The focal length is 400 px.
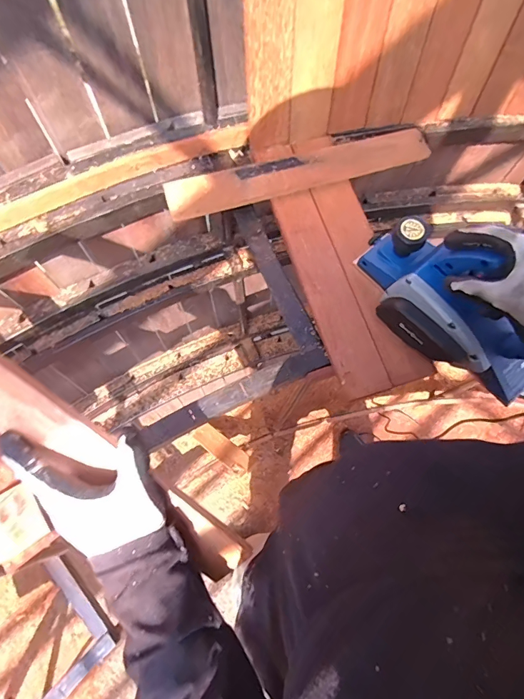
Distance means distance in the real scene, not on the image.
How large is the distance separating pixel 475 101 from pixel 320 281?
0.443 m

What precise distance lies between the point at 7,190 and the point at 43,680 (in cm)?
131.0

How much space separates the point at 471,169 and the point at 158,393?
3.014 feet

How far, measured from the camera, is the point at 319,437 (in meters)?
1.308

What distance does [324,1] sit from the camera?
500 mm

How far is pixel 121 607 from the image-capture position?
319mm

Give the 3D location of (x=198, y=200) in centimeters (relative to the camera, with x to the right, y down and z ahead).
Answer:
(-9.5, -22.2, 59.6)

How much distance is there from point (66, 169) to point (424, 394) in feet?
4.011

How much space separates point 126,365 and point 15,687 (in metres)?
0.906

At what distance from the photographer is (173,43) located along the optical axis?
1.788 feet

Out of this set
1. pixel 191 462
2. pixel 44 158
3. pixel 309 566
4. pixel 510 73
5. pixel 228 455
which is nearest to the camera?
pixel 309 566

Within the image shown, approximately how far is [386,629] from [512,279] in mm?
329

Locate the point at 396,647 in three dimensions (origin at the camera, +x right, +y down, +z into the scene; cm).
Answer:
(5.8, 12.7, 17.1)

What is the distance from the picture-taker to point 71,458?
36.5 centimetres

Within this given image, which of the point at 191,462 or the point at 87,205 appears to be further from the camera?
the point at 191,462

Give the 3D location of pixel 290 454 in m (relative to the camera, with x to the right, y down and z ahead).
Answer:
(0.091, 0.340, 1.290)

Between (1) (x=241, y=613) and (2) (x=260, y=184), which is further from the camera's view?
(2) (x=260, y=184)

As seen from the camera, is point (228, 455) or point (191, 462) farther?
point (191, 462)

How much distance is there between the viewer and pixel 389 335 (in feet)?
1.784

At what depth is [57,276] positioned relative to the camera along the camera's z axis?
756 millimetres

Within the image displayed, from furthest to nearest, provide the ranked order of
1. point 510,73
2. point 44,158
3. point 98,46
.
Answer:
point 510,73 → point 44,158 → point 98,46

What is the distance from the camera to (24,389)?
13.51 inches

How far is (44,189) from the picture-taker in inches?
22.61
